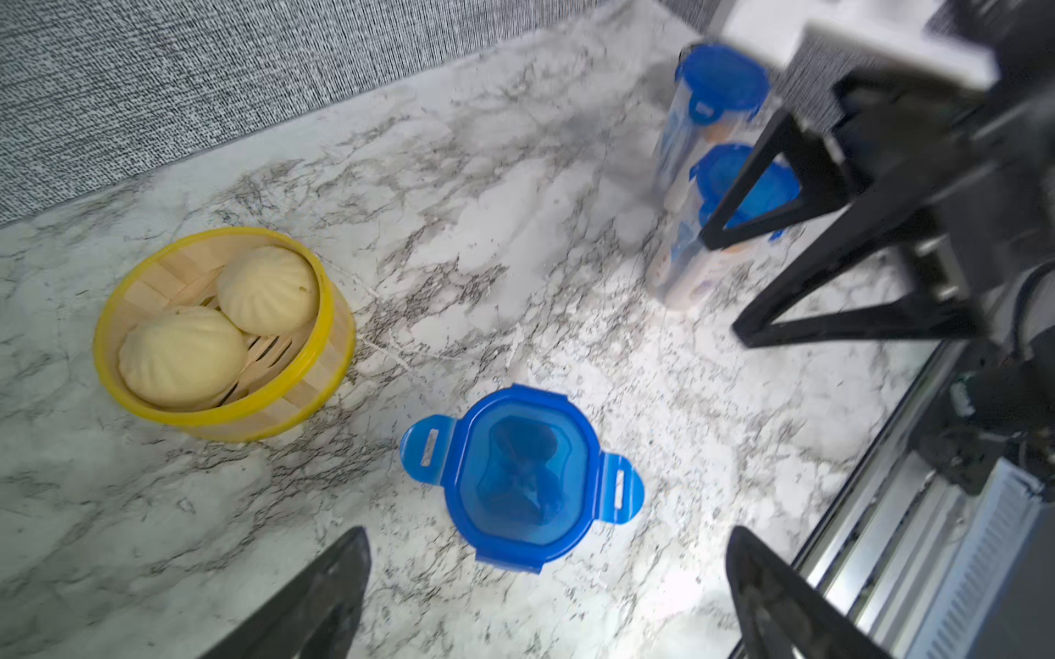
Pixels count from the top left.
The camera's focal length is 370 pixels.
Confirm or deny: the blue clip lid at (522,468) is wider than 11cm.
No
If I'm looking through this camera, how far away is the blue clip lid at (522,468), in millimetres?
Approximately 190mm
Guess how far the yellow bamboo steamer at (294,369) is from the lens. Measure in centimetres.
Approximately 27.7cm
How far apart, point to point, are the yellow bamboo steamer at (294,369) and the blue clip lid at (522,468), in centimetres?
Approximately 20.0cm
